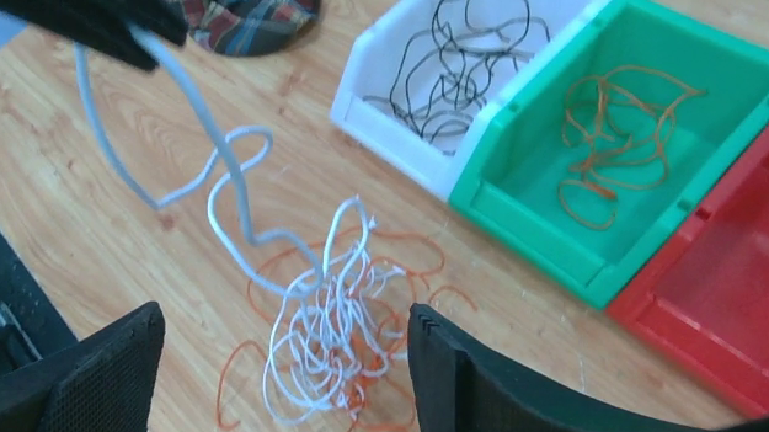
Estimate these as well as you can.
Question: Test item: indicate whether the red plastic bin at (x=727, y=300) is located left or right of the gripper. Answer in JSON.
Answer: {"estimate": "right"}

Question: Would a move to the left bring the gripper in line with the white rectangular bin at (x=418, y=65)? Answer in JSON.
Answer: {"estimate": false}

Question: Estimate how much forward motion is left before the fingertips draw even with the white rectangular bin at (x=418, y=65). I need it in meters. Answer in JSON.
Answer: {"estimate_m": 0.311}

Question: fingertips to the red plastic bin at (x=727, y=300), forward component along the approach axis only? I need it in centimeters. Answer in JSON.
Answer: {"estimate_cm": 11.0}

